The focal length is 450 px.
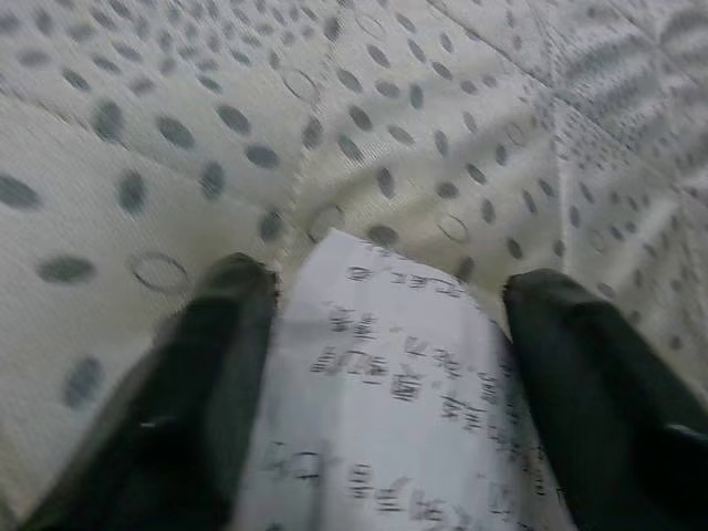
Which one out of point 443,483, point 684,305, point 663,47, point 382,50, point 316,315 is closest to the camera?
point 443,483

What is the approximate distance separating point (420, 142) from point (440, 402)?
0.083 meters

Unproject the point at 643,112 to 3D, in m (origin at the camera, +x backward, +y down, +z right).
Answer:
(-0.229, -0.076, 0.148)

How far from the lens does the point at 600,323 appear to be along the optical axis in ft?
0.225

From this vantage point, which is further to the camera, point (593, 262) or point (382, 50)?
point (593, 262)

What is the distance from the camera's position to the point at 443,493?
6.8cm

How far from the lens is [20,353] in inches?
2.75

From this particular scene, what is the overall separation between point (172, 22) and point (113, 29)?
0.013 metres

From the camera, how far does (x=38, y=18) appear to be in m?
0.090

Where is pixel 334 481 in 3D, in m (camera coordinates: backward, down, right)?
(-0.066, 0.033, -0.003)

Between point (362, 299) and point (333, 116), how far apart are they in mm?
54

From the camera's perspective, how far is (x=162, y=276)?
85 millimetres

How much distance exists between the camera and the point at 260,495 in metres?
0.068

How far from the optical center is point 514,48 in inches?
7.08

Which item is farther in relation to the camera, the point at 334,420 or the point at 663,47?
the point at 663,47

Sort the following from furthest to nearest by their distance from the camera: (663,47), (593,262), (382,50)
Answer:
(663,47)
(593,262)
(382,50)

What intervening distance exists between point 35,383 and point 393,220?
0.083 m

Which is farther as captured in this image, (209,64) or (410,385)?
(209,64)

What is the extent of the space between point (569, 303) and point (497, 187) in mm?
79

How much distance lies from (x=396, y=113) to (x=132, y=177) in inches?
3.01

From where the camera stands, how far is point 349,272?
101mm

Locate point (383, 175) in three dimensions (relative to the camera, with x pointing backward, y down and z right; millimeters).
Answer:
(-123, -23, 8)

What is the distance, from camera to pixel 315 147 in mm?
114
